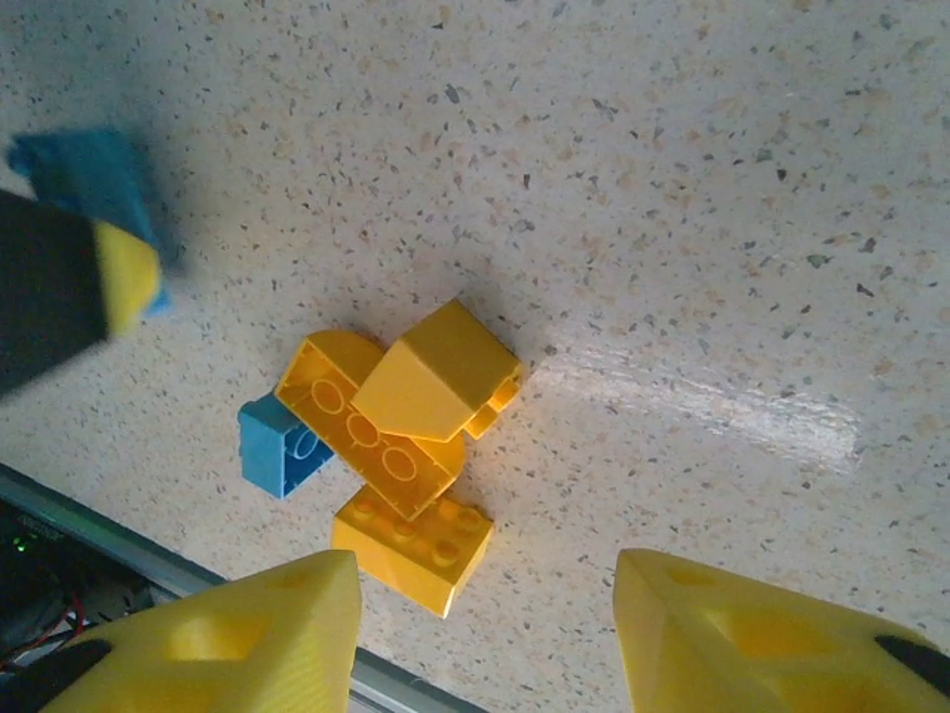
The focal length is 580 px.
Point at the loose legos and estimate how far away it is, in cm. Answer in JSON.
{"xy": [401, 424], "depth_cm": 16.4}
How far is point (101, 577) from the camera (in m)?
0.380
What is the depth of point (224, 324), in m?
0.229
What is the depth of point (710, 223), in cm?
13.7
